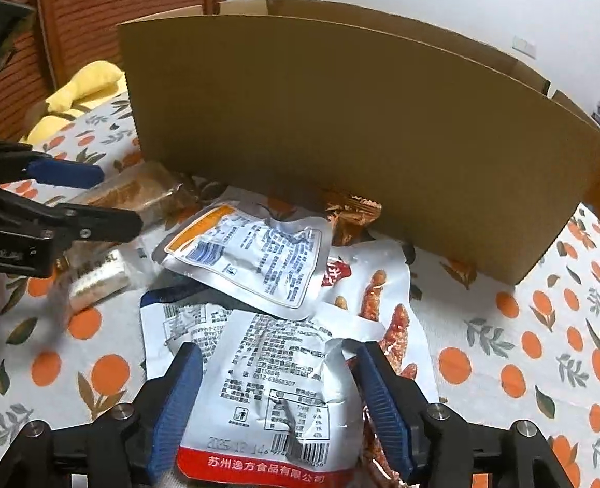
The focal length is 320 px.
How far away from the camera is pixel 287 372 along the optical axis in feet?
0.366

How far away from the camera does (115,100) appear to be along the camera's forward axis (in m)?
0.348

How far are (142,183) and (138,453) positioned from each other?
7.15 inches

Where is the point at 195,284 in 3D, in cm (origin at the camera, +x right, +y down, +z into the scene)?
(-5.4, 2.1, 15.8)

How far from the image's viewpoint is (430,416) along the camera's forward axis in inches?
2.79

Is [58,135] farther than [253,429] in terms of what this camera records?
Yes

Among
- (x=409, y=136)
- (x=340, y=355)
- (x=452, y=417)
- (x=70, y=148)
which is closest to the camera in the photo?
(x=452, y=417)

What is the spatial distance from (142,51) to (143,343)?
18.1cm

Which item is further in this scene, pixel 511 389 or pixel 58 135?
pixel 58 135

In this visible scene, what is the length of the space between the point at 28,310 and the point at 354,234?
8.20 inches

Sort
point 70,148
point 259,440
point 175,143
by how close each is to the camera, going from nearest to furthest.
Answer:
point 259,440, point 175,143, point 70,148

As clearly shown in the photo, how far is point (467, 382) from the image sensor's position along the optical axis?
0.139 m

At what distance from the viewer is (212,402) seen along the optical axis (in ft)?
0.342

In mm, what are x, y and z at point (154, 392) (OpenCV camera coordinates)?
(-42, 43, 78)

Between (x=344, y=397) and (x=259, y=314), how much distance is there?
52mm

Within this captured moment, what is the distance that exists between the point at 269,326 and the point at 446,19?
6.892 ft

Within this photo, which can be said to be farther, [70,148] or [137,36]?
[70,148]

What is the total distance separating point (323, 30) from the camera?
0.416 feet

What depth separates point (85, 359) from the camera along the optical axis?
5.00 inches

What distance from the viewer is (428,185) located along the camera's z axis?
0.168 meters

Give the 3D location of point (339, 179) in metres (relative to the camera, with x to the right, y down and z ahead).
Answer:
(0.024, -0.039, 0.190)

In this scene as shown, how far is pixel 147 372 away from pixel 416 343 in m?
0.125

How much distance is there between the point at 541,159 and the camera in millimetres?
125
